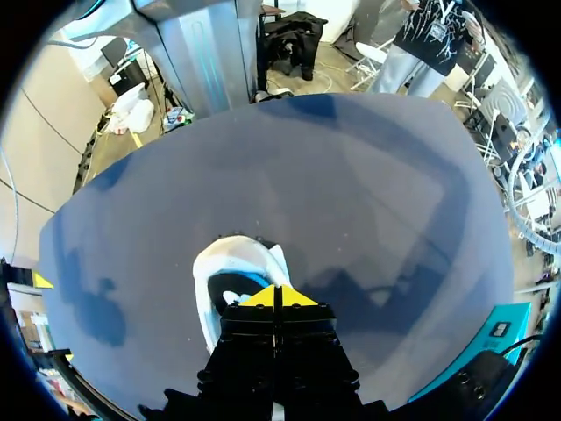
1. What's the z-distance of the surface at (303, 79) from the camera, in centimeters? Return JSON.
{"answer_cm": 144.3}
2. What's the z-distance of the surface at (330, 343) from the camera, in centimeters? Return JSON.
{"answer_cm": 6.4}
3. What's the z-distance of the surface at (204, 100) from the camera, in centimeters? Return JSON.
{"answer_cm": 52.2}
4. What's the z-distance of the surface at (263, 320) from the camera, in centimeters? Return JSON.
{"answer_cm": 7.3}
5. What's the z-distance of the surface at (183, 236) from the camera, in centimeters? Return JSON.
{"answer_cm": 23.7}
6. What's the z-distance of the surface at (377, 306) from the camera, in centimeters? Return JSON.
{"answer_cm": 20.6}
